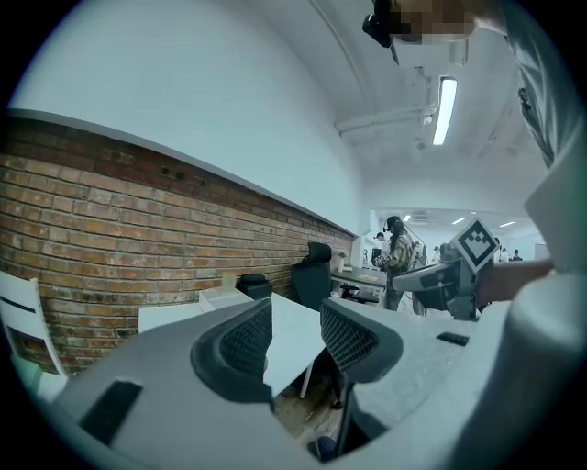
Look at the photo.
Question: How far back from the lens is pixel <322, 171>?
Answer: 1.32 m

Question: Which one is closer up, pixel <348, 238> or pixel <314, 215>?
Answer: pixel <314, 215>

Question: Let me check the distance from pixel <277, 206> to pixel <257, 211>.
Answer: 0.20 m

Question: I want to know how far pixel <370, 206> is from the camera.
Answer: 2.86 m

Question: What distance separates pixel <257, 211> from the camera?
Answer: 0.90 m

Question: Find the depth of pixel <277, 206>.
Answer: 1.05 m

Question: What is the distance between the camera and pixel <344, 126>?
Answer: 1.55 m

